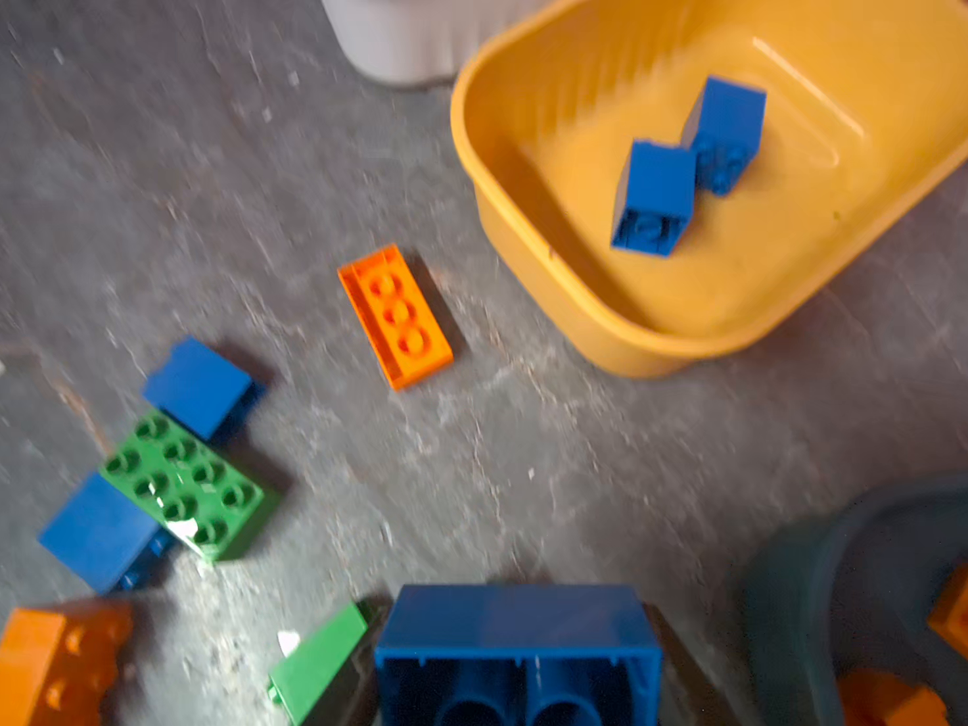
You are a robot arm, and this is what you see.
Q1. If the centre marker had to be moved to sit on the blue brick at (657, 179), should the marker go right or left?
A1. right

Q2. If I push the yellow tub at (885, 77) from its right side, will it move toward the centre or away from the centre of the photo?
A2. toward the centre

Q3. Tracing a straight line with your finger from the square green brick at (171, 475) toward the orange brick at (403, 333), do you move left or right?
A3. right

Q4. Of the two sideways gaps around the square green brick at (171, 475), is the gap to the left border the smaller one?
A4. yes

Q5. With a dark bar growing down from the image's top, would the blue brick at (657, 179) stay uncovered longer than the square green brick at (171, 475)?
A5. no

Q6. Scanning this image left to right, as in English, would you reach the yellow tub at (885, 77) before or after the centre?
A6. after

